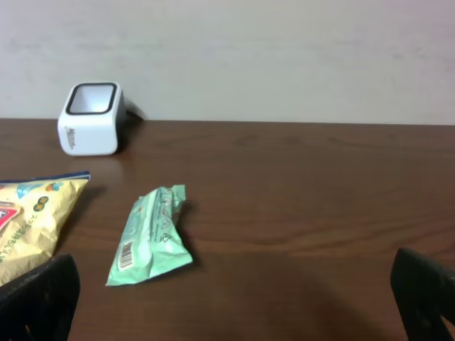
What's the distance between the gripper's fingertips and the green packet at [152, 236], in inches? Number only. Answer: 8.1
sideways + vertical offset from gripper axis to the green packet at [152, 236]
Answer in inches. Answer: 2.9 to the left / 4.1 down
